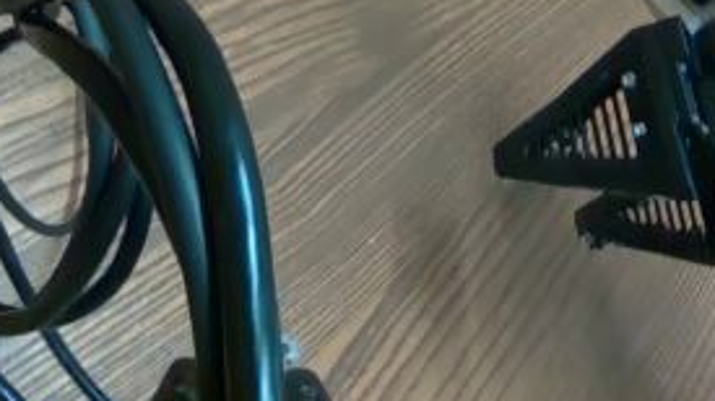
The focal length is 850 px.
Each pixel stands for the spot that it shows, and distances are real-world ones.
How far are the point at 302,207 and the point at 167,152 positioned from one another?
1.032ft

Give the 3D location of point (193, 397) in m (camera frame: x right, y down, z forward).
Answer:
(-0.016, 0.019, 0.085)

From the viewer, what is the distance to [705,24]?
35.6cm

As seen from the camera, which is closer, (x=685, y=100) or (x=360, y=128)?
(x=685, y=100)

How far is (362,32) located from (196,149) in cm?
39.0

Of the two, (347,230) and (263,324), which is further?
(347,230)

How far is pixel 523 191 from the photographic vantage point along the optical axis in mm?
502

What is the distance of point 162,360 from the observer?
0.34m

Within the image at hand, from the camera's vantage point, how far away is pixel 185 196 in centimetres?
8.8

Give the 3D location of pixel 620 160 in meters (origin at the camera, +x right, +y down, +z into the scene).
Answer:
(0.098, -0.016, 0.334)

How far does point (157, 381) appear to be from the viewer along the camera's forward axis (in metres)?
0.33

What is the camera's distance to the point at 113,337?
0.33m

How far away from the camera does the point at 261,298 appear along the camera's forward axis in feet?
0.29

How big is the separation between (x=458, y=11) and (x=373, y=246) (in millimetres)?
185

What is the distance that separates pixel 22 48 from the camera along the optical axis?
13.47 inches

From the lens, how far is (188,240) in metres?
0.09

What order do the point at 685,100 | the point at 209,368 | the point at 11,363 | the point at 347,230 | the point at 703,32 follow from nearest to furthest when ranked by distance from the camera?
the point at 209,368, the point at 11,363, the point at 685,100, the point at 703,32, the point at 347,230

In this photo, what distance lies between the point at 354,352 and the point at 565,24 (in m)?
0.31

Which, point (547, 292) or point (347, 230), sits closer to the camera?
point (347, 230)

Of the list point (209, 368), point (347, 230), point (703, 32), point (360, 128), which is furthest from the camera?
point (360, 128)

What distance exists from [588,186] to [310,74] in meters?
0.16

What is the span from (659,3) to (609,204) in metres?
0.10

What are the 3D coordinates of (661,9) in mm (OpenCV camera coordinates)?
(136, -87, 391)
